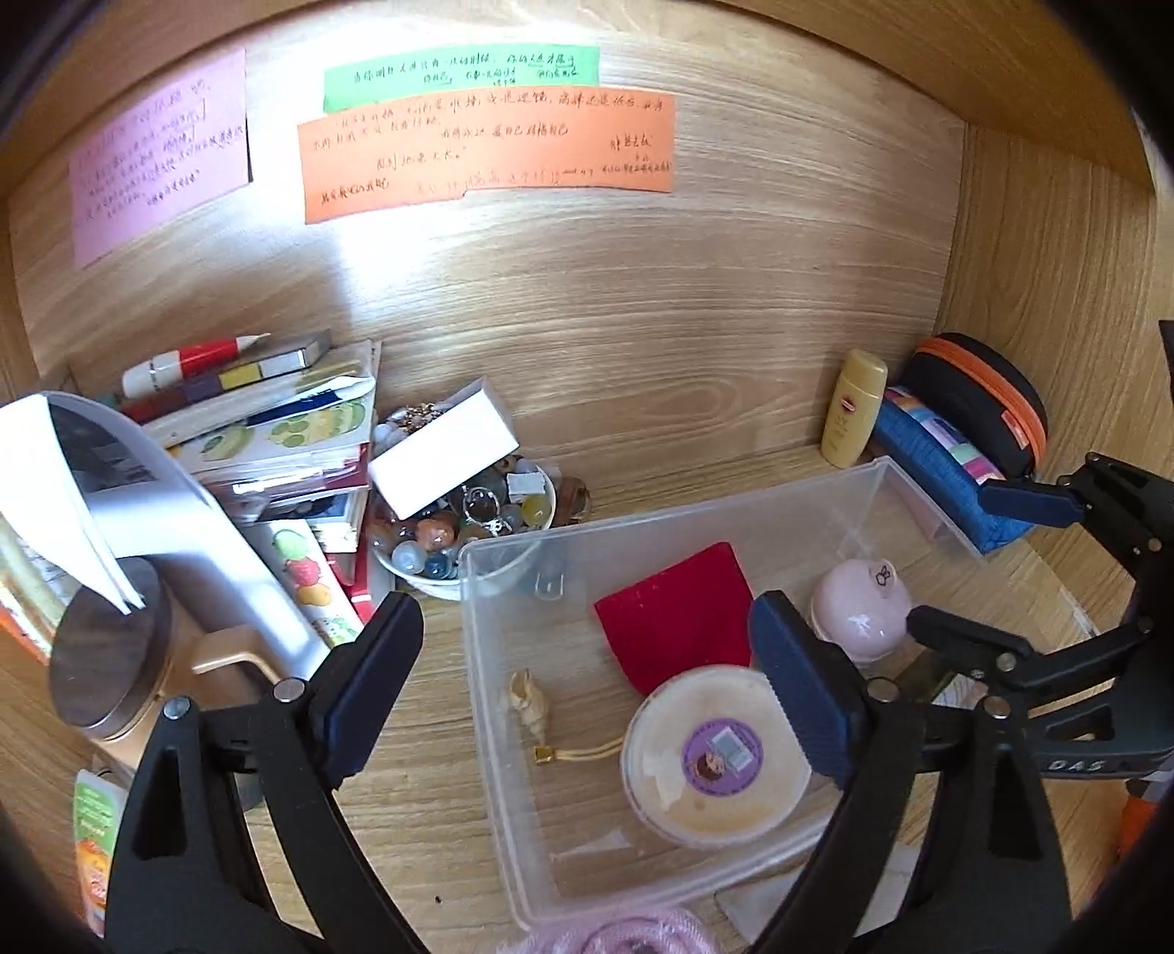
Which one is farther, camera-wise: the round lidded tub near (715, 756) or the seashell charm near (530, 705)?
seashell charm
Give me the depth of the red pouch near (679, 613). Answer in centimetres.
21.5
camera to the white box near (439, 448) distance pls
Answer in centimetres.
20.5
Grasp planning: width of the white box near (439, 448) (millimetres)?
34
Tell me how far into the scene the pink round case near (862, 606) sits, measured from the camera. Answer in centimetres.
19.8
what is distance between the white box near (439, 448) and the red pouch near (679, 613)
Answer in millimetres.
142
